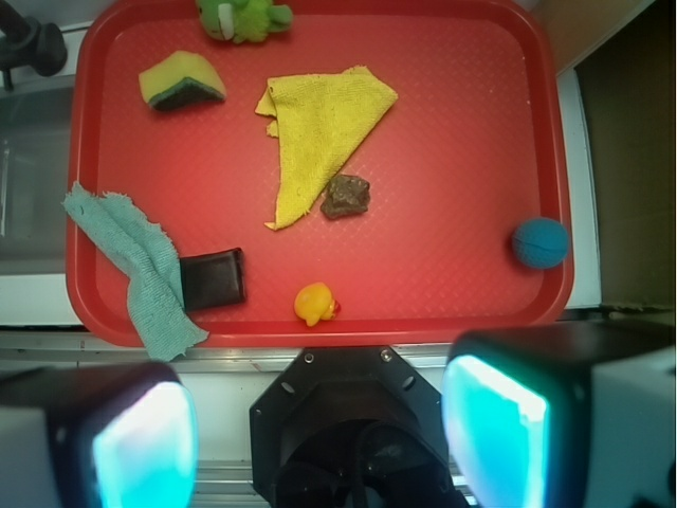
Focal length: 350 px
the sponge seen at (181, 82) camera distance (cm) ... 26.2
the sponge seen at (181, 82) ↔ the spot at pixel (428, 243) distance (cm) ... 23.3
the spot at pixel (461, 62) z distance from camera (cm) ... 29.5
